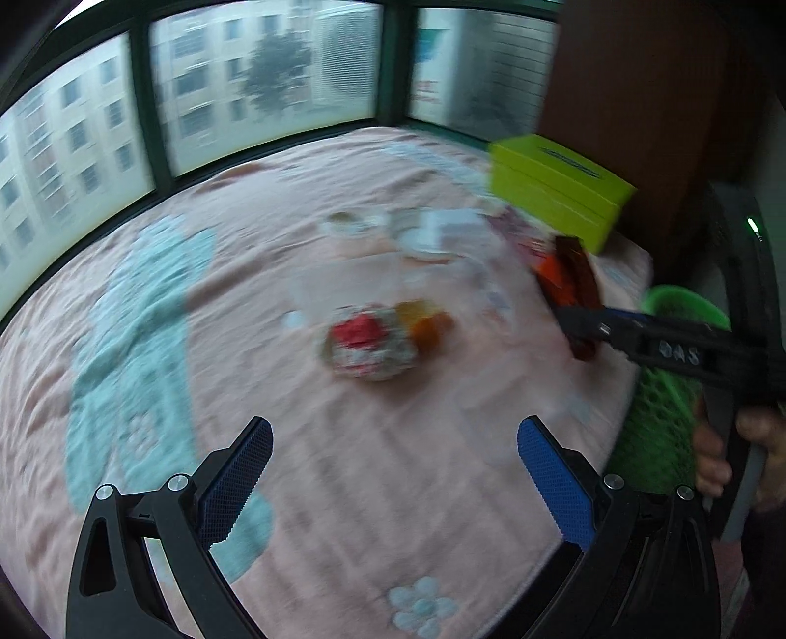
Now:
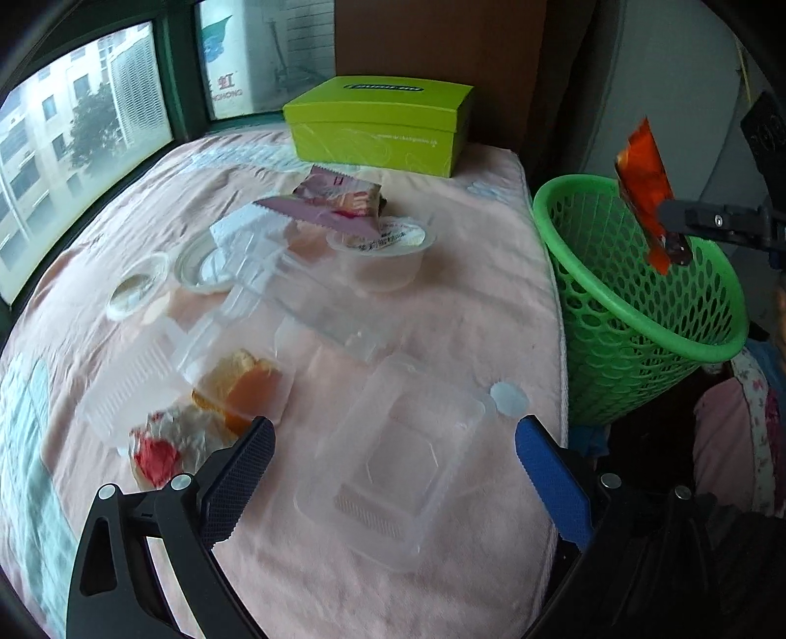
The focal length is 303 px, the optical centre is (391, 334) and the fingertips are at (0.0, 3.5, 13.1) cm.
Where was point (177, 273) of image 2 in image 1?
[387, 228]
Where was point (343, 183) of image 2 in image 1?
[526, 227]
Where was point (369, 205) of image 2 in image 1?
[545, 251]
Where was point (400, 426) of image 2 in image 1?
[515, 391]
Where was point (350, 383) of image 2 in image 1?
[491, 354]
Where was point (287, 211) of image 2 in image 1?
[500, 230]
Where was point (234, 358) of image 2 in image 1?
[422, 303]
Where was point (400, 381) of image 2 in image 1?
[524, 366]
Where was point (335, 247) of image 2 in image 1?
[515, 267]
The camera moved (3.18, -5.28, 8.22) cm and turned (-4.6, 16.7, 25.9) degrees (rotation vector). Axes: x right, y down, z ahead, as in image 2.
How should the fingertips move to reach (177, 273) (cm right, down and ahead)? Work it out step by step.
Same point in image 1: (387, 228)
Lens distortion: too large to triangulate
Depth by eye ≈ 20.4 cm
Right of the camera ≈ -18.0 cm
Down from the camera ≈ -5.2 cm
Offset = (right, down, depth) − fingertips = (-18.0, -5.2, 20.4) − (0.0, 3.5, 13.1) = (-18.0, -8.7, 7.3) cm
Would the fingertips close on that exact spot? no
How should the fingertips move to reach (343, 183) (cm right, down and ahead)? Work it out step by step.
Same point in image 1: (526, 227)
Lens distortion: too large to triangulate
Depth by eye ≈ 23.5 cm
Right of the camera ≈ -4.2 cm
Down from the camera ≈ -13.0 cm
Offset = (right, down, depth) − fingertips = (-4.2, -13.0, 23.5) − (0.0, 3.5, 13.1) = (-4.2, -16.5, 10.4) cm
Would the fingertips close on that exact spot? no
